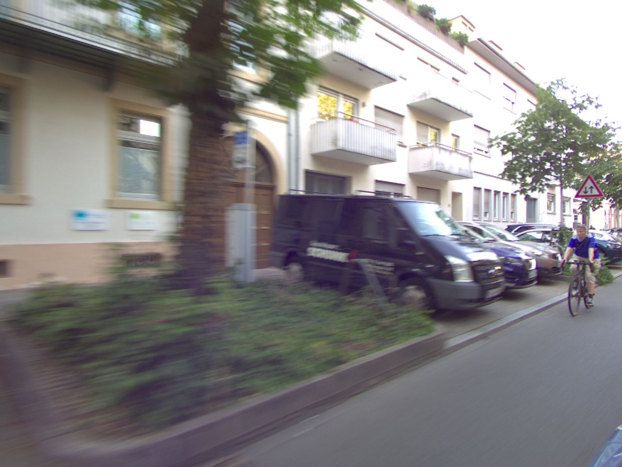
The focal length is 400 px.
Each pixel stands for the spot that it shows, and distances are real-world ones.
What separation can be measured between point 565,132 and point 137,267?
1351 centimetres

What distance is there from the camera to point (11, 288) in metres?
7.32

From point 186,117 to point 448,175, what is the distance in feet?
53.3

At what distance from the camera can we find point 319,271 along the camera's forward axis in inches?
315

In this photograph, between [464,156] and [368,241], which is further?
[464,156]

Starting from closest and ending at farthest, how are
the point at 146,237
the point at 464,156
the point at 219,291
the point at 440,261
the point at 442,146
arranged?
1. the point at 146,237
2. the point at 440,261
3. the point at 219,291
4. the point at 442,146
5. the point at 464,156

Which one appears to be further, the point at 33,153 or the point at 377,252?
the point at 33,153

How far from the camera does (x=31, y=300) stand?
196 inches

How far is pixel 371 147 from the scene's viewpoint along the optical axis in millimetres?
12802

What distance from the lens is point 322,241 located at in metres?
7.94

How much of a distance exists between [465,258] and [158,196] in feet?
22.8

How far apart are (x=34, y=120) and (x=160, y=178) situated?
2655 mm

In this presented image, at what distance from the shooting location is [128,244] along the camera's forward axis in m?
3.88

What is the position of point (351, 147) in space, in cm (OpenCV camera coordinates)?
(126, -253, 1214)

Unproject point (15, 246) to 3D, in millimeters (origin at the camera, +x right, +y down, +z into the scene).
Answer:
(-5479, 228, 7371)

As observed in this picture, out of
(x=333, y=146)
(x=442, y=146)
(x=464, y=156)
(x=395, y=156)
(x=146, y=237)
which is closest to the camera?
(x=146, y=237)

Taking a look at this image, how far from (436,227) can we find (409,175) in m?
9.92

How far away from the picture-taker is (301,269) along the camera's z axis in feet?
27.6

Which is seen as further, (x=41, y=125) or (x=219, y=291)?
(x=41, y=125)

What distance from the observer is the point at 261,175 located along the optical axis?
12.6 meters

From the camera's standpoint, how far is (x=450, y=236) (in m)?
6.72

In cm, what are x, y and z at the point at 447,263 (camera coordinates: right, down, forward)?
(210, 44, 609)

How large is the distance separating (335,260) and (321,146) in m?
5.53
